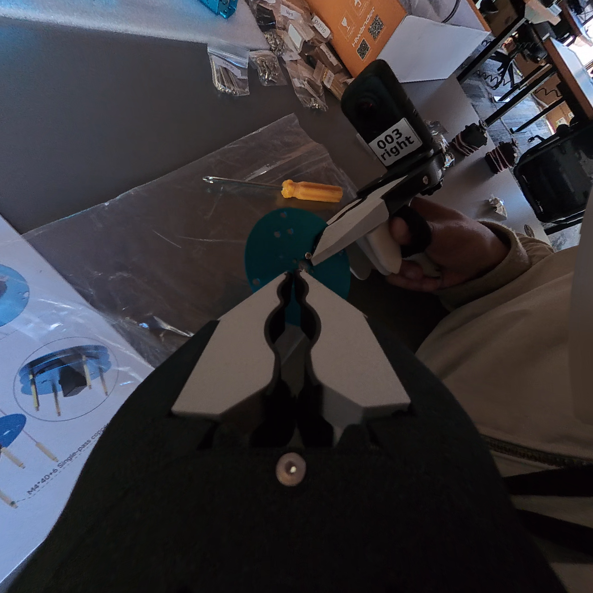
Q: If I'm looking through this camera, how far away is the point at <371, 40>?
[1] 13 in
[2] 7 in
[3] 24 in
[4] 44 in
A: [1]
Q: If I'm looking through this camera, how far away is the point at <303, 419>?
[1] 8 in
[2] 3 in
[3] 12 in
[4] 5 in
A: [1]
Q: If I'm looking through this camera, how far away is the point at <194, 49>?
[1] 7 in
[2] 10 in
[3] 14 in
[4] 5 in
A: [2]
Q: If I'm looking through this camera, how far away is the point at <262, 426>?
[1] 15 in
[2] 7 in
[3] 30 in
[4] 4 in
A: [2]
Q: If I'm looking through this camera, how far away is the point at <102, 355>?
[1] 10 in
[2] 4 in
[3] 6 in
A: [3]
